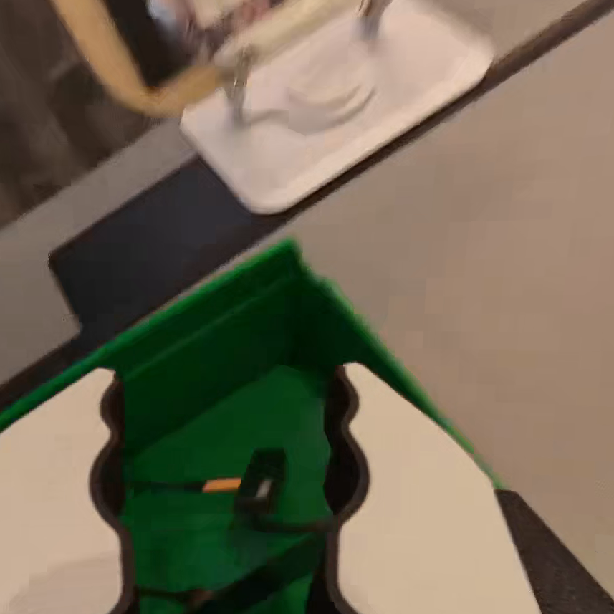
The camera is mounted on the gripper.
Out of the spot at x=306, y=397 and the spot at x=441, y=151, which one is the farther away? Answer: spot at x=441, y=151
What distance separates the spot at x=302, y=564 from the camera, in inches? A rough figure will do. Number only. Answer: 12
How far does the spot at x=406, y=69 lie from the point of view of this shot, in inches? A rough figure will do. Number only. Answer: 21
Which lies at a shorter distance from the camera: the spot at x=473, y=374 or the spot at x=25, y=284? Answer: spot at x=473, y=374
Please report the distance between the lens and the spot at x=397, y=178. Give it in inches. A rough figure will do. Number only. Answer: 19
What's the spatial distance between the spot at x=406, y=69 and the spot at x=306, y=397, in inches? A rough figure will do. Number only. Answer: 12
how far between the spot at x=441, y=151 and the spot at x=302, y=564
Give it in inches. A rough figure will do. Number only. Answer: 13
